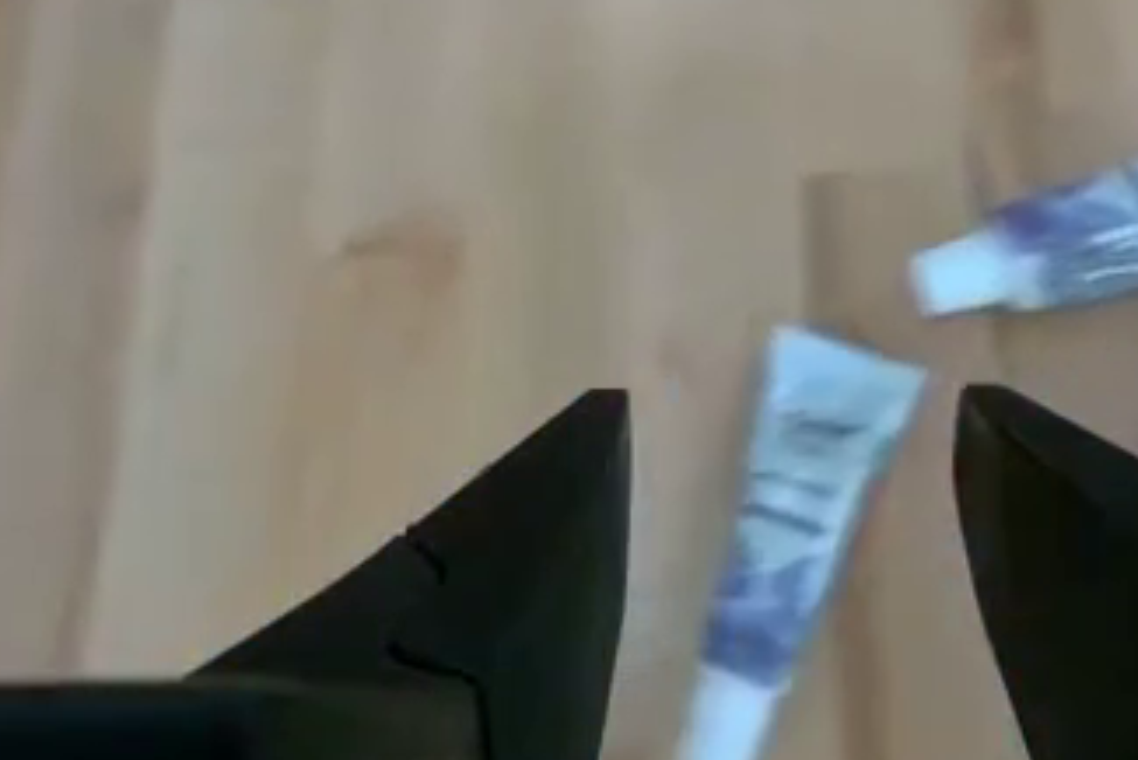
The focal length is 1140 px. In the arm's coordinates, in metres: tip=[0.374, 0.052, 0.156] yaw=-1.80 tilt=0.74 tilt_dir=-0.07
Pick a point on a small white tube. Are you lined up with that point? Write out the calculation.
Small white tube: at (789, 534)
Where the gripper would land if lowered vertically: (854, 595)
Error right in the image ≈ -0.013 m
Error up in the image ≈ 0.012 m
Image right, in the arm's axes = (cos(yaw), sin(yaw)) = (cos(-1.80), sin(-1.80)) = (-0.227, -0.974)
Image up, in the arm's axes = (-sin(yaw), cos(yaw)) = (0.974, -0.227)
Move = error right × image right + error up × image up = -0.013 × (-0.227, -0.974) + 0.012 × (0.974, -0.227) = (0.015, 0.010) m
Target = tip + move = (0.374, 0.052) + (0.015, 0.010) = (0.389, 0.062) m
Distance to move = √(0.015² + 0.010²) = 0.018 m
Lined up (within 0.02 m)? 0.018 < 0.02, so yes
